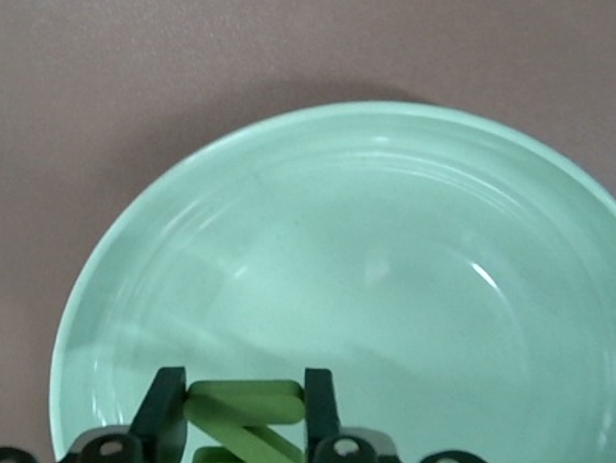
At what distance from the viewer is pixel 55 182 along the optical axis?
7.64 inches

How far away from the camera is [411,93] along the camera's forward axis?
0.191 m

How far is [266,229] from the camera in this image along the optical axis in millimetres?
194

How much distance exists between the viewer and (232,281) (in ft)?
0.648

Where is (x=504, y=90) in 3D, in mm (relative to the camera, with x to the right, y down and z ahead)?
(64, -46, 192)

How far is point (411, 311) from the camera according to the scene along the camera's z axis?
20.4cm

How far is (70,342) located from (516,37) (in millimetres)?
171

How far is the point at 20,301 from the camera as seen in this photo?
8.00 inches

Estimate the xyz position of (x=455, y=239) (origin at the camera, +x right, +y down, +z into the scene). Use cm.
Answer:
(4.9, 0.2, 19.7)

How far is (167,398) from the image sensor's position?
142 millimetres

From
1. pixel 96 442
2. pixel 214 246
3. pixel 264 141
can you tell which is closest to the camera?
pixel 96 442

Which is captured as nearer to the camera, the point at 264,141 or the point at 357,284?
the point at 264,141

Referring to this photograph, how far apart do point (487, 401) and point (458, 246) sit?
0.190 ft

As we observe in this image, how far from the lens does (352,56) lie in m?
0.188

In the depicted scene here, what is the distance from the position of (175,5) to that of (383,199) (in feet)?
0.300

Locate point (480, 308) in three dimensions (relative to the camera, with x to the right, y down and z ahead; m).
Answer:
(0.058, 0.026, 0.204)

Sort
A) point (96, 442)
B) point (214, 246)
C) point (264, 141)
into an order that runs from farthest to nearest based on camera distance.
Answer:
point (214, 246), point (264, 141), point (96, 442)

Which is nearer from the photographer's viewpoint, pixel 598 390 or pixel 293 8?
pixel 293 8

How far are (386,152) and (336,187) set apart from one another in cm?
2.0

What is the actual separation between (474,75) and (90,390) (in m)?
0.161

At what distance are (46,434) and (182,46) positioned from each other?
149 mm

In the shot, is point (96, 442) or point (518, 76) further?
point (518, 76)

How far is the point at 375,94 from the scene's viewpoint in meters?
0.191
